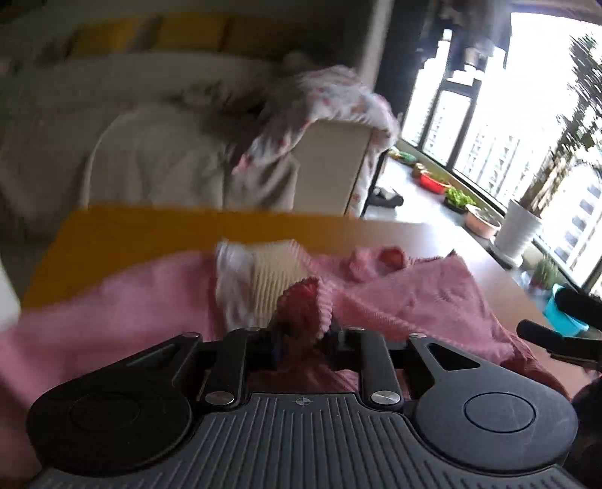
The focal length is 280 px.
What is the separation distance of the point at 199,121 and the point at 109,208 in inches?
29.49

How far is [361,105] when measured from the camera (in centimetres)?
70.5

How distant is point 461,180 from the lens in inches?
92.58

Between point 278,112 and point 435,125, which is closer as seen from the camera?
point 278,112

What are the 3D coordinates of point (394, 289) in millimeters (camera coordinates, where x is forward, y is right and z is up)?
(223, 78, -34)

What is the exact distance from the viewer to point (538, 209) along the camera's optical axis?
1317mm

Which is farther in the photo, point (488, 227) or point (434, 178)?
point (434, 178)

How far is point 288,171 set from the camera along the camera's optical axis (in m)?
0.794

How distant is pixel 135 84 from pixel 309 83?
961 millimetres

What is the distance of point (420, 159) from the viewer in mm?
2847

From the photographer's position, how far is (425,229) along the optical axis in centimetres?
40.6

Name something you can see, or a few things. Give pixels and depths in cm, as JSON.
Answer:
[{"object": "beige sofa", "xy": [158, 158], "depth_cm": 71.0}, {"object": "orange wooden table", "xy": [151, 233], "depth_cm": 25.0}, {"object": "floral garment", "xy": [324, 98], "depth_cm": 66.8}, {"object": "pink ribbed garment", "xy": [414, 297], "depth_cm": 21.8}]

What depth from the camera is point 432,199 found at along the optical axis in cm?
222.2

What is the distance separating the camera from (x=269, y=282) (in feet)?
0.669

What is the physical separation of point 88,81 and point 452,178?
9.634 feet

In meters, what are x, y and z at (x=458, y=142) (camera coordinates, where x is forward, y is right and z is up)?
(2.400, 1.603, 1.081)

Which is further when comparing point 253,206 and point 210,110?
point 210,110

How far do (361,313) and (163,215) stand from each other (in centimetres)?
22.9
